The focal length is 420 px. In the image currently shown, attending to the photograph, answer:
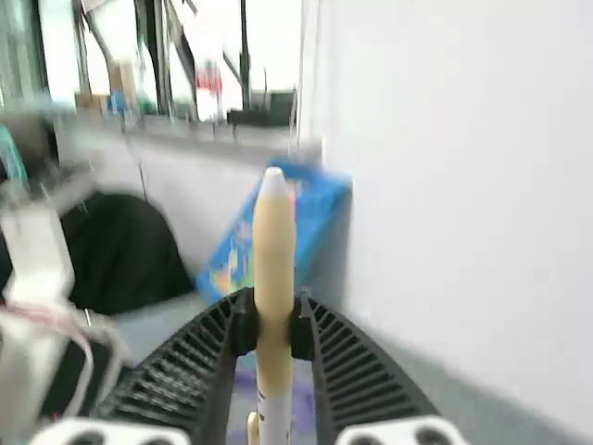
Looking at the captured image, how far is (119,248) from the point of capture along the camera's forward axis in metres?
0.94

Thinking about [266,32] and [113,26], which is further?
[113,26]

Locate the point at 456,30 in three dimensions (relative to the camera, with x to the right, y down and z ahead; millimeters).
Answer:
(176, -226, 491)

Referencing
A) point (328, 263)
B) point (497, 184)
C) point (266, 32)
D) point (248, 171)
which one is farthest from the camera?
point (266, 32)

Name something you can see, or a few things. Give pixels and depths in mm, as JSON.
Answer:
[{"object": "cream pen", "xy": [275, 241], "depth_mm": 112}]

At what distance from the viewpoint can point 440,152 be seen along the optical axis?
0.53 m

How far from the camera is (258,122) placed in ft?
2.64

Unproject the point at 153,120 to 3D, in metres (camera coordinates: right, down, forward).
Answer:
(-0.425, -0.286, 1.165)

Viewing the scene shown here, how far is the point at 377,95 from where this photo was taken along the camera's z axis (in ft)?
1.93

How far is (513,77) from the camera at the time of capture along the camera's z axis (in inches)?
17.79

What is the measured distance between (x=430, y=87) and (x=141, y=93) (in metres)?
1.15

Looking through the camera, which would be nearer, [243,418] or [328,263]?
[243,418]

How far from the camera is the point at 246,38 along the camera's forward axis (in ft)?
3.48

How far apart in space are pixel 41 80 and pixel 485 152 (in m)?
2.54

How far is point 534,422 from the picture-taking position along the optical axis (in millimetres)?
470

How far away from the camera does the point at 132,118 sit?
128.6cm

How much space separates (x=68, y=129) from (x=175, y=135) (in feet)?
3.65

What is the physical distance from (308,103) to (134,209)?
487 mm
